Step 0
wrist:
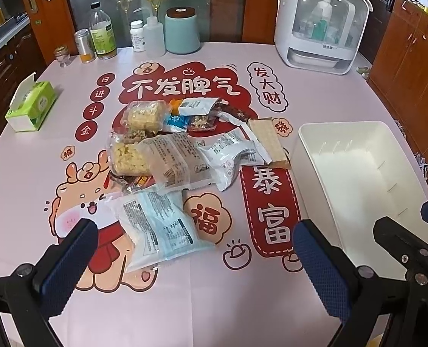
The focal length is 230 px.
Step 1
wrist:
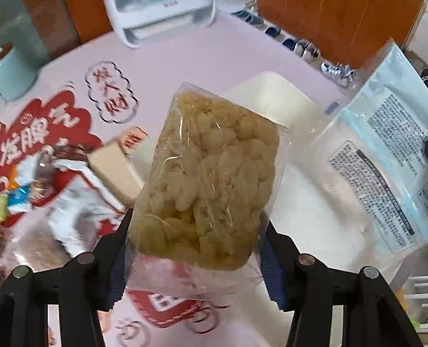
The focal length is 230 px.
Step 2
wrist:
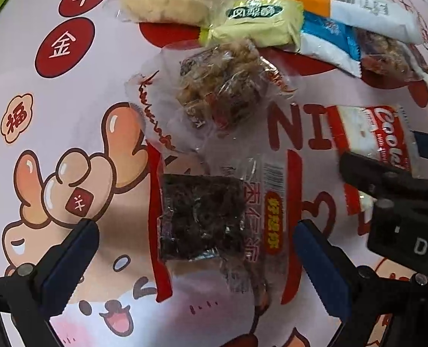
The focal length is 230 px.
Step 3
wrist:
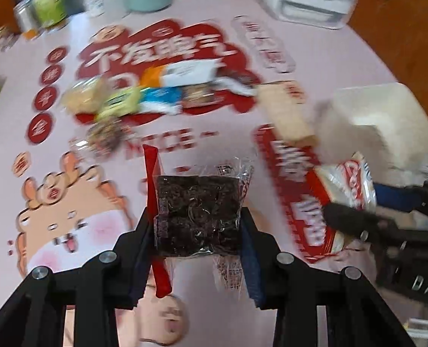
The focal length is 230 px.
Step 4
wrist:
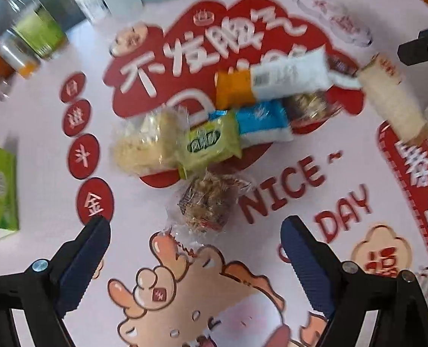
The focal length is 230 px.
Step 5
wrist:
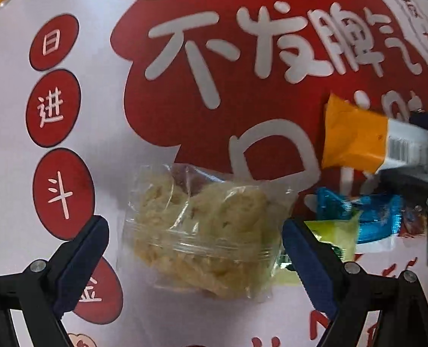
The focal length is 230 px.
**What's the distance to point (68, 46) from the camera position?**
5.6 inches.

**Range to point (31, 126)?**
5.4 inches.

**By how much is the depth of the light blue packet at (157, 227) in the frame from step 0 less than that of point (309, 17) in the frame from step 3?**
6.5 inches.

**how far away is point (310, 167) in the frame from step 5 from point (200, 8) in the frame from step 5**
5.7 inches.

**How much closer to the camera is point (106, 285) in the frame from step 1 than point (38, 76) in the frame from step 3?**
10.6 inches.

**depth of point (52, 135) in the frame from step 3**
11.3 inches.

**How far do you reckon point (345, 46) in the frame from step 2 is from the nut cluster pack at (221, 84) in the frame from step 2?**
4.4 inches.

